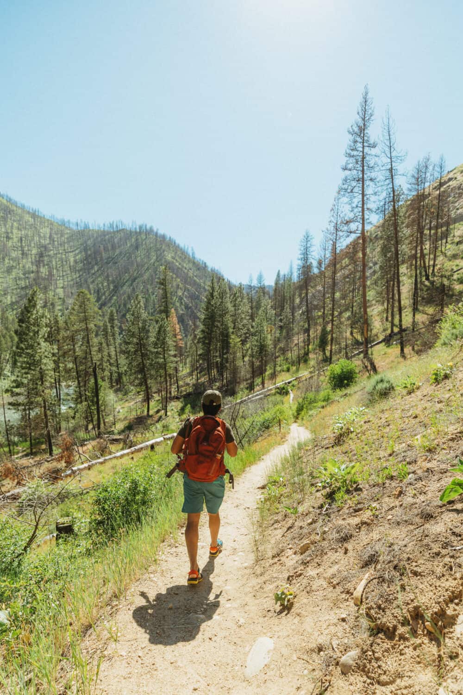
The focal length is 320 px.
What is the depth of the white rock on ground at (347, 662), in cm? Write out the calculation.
Edges: (357, 649), (342, 673)
Real size: about 17.6 cm
Size in the image = sqrt((357 - 342)^2 + (673 - 649)^2) = 28 px
Distance = focal length * real size / size in the image = 320 * 17.6 / 28 = 201.1 cm
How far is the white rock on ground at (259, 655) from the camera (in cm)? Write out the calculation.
Edges: (265, 636), (248, 678)
Real size: about 35.2 cm
Size in the image = sqrt((265 - 248)^2 + (678 - 636)^2) = 45 px
Distance = focal length * real size / size in the image = 320 * 35.2 / 45 = 250.3 cm
